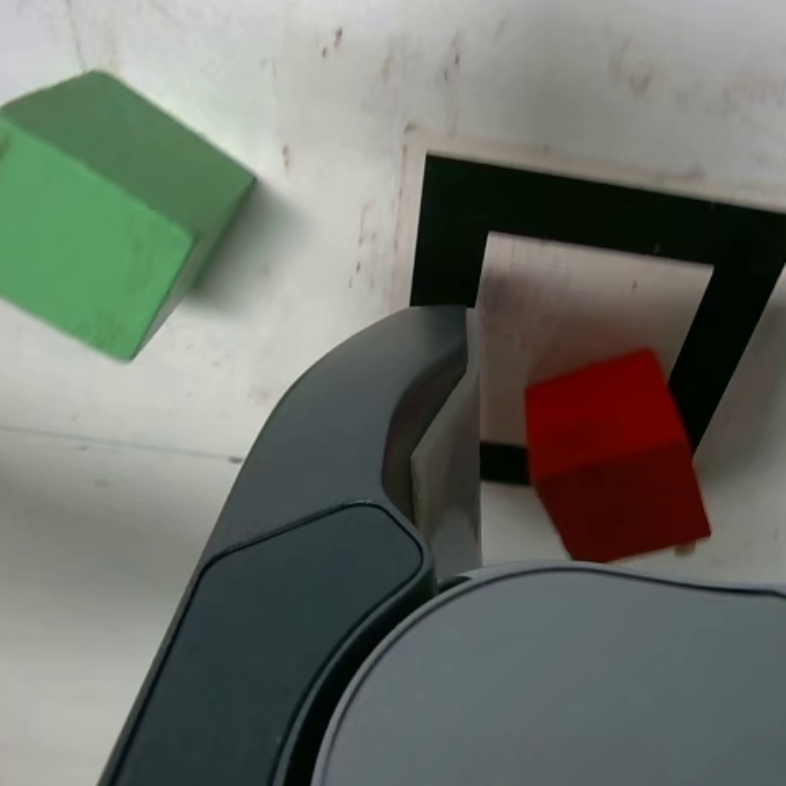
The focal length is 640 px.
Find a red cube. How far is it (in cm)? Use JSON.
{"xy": [611, 457], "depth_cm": 16.2}
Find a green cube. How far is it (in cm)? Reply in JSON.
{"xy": [102, 203], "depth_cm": 12.4}
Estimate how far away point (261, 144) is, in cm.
15.5
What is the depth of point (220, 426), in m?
0.210
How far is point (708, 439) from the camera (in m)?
0.207
